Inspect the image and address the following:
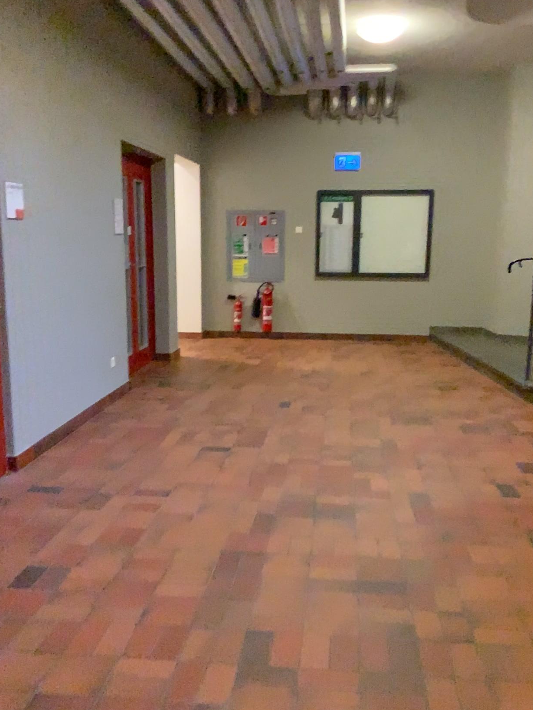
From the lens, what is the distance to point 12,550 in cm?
315

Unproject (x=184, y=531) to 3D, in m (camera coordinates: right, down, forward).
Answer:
(-0.40, 0.86, 3.37)

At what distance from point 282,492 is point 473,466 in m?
1.30

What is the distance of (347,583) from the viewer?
287 cm

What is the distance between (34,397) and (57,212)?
128cm

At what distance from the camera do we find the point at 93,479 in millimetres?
4067

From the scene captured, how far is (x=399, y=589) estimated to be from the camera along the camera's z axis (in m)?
2.82

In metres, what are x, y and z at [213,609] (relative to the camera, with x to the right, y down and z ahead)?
(-0.20, 0.98, 2.66)

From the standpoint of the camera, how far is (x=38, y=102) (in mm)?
4425

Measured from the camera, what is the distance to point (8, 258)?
4.11m

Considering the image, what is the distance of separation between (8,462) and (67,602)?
1671 mm

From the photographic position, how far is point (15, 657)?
2.34 metres

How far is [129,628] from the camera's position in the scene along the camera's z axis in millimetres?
2527

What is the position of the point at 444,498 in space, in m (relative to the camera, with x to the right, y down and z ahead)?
(0.99, 0.80, 3.81)

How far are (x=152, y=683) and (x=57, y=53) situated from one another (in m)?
4.06

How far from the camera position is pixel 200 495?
151 inches

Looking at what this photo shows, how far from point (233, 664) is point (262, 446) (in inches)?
95.9
